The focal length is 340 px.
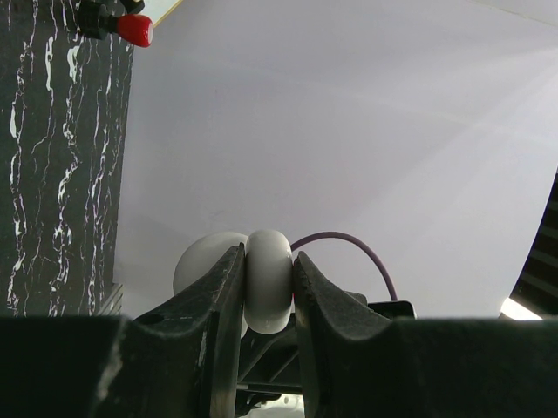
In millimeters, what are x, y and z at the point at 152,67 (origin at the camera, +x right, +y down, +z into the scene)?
(-230, -274, 646)

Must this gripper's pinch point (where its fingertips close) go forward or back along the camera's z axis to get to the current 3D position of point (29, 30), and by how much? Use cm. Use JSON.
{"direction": "forward", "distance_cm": 15.2}

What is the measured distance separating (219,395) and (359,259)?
733 mm

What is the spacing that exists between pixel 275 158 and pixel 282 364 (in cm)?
55.4

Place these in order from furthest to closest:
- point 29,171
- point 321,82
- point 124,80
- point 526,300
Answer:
point 526,300 > point 321,82 > point 124,80 > point 29,171

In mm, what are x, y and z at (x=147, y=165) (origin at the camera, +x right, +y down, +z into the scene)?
(-251, -93, 686)

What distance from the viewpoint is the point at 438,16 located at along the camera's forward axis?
69.1 centimetres

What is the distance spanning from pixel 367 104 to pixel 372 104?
11mm

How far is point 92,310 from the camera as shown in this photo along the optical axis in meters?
0.60

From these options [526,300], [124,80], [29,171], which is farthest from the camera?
[526,300]

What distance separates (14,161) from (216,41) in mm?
464

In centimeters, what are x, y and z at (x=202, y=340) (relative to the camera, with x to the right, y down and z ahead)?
(-1.3, 2.4, 6.2)

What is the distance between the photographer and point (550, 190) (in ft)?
2.60

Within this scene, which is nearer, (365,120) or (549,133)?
(365,120)

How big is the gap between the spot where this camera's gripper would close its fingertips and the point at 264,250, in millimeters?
16

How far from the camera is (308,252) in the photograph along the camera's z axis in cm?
76.5

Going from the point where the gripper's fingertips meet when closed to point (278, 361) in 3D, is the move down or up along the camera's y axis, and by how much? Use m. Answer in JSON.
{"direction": "down", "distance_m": 0.070}

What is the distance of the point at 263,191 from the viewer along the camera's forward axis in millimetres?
726

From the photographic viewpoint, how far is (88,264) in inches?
21.27

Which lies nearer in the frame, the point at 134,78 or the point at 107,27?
the point at 107,27

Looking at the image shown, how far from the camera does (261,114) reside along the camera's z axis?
0.69 meters

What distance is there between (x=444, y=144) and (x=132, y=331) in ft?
2.69

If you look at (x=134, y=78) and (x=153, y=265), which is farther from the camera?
(x=153, y=265)

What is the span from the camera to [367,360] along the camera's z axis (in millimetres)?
43

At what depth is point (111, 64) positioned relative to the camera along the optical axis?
1.662 feet

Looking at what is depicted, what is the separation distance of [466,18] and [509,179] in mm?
366

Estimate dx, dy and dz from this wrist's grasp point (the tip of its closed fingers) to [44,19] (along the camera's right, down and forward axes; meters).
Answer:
(-0.216, -0.203, 0.174)
